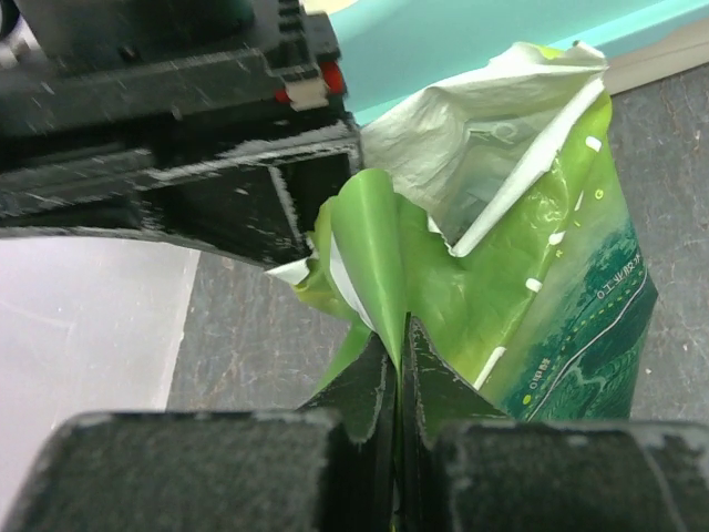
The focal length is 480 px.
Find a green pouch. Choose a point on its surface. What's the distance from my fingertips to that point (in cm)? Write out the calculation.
Where the fingertips would meet: at (402, 327), depth ≈ 14.9 cm
Green pouch: at (473, 237), depth ≈ 16.2 cm
Forward = object depth − fingertip depth = 16.2 − 14.9 = 1.3 cm
Right of the fingertips ≈ 2.4 cm
Down from the fingertips ≈ -2.9 cm
Total distance = √(forward² + right² + down²) = √(1.3² + 2.4² + (-2.9)²) = 4.0 cm
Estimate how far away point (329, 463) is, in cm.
3.5
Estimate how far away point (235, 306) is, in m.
0.516
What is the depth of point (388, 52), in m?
0.303
